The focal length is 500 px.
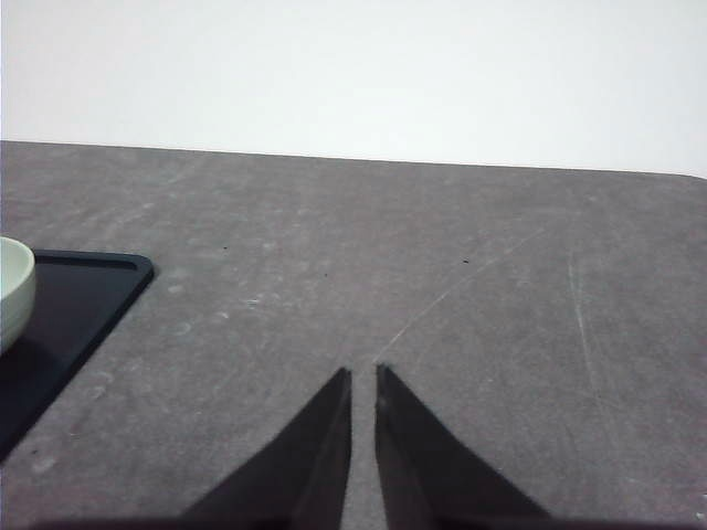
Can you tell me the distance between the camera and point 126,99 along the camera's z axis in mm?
709

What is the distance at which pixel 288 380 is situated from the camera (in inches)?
12.58

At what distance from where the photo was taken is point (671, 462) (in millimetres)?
275

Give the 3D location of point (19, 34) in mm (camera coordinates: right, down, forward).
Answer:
(-467, -311, 675)

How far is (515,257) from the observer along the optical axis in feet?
1.565

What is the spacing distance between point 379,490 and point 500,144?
1.870 feet

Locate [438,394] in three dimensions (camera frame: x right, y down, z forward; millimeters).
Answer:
(47, 82, 313)

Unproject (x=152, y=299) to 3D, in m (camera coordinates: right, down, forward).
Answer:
(-0.165, 0.028, 0.394)

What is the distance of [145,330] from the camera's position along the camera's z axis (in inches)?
14.13

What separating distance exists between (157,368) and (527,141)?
1.902 ft

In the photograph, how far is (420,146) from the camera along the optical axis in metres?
0.717

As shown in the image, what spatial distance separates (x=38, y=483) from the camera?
0.248m

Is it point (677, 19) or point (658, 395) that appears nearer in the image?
point (658, 395)

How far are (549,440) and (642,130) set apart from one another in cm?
56.8

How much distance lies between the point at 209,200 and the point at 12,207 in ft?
0.663

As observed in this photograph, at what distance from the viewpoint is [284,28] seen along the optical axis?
655 mm

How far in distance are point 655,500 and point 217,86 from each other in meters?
0.671

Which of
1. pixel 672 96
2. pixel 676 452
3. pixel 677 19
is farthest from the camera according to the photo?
pixel 672 96

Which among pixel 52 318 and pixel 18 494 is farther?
pixel 52 318

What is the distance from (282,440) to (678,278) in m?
0.472

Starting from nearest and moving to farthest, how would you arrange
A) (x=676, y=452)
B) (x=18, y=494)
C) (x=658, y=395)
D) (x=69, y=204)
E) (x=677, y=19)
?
1. (x=18, y=494)
2. (x=676, y=452)
3. (x=658, y=395)
4. (x=69, y=204)
5. (x=677, y=19)

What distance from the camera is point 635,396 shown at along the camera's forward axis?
0.318 metres

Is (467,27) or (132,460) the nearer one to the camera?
(132,460)
